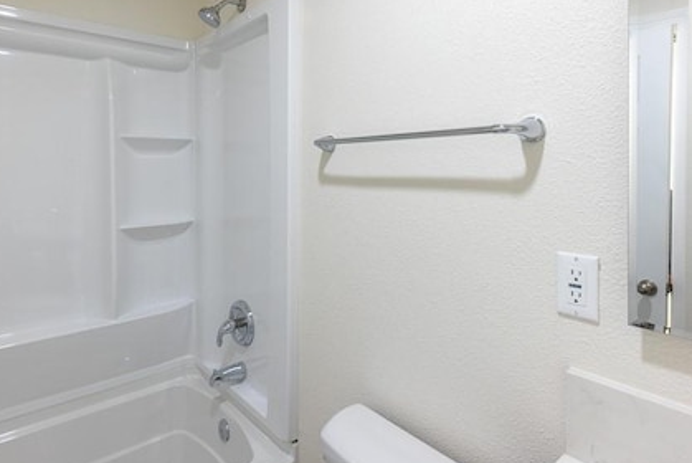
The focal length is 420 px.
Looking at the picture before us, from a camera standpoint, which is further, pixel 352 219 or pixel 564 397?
pixel 352 219

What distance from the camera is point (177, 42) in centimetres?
192

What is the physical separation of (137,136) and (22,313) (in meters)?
0.87

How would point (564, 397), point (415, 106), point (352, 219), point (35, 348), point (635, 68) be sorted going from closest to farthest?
point (635, 68) → point (564, 397) → point (415, 106) → point (352, 219) → point (35, 348)

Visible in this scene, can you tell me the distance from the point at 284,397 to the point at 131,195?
1.17 m

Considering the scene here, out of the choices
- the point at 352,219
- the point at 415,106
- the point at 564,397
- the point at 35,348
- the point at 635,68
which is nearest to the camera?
the point at 635,68

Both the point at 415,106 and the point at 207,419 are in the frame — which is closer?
the point at 415,106

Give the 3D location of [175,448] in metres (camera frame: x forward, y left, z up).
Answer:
(1.95, 0.78, -0.97)

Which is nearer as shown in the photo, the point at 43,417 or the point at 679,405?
the point at 679,405

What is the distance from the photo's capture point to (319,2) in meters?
1.28

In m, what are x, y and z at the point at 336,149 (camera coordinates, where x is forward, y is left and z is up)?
(1.27, 0.03, 0.26)

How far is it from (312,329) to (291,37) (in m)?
0.97

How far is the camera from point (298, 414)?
149 cm

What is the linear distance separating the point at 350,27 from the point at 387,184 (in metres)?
0.48

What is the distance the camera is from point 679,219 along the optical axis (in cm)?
69

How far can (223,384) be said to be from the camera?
1811 millimetres

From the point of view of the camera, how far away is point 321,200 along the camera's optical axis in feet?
4.41

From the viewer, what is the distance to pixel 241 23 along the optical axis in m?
1.59

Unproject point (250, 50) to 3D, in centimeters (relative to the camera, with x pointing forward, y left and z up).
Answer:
(166, 40, 75)

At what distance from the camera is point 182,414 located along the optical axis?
6.51 ft

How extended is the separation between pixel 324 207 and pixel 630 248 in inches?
32.7

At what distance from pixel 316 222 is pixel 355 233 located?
7.6 inches

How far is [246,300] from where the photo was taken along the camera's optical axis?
177cm
